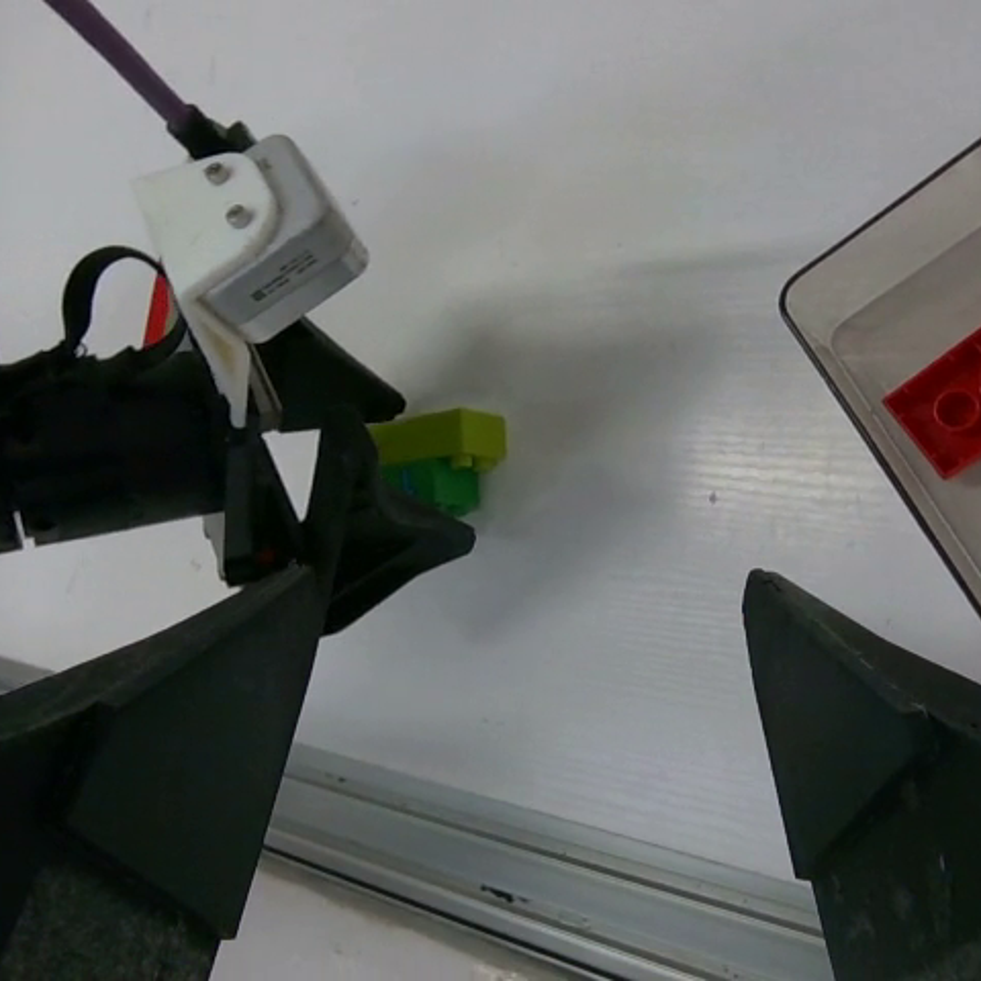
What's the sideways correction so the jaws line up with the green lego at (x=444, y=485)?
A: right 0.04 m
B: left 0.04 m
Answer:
B
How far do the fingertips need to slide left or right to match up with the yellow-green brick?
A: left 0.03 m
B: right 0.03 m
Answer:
A
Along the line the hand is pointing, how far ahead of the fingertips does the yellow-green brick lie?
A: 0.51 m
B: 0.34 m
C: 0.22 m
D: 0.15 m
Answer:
D
